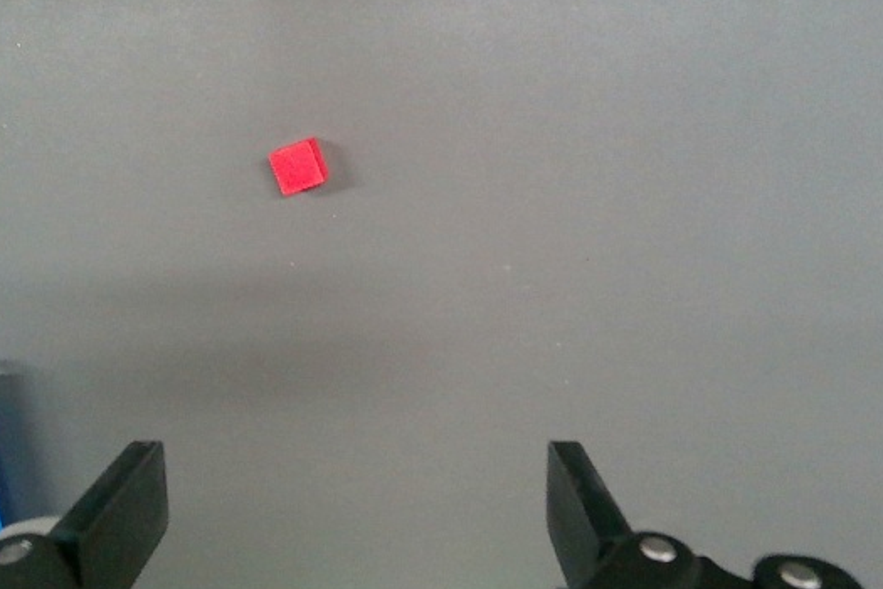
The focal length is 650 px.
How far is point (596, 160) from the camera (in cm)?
55.4
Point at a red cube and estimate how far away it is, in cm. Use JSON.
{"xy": [298, 165], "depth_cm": 54.6}
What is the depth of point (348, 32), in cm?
53.5
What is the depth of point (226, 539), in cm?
62.9
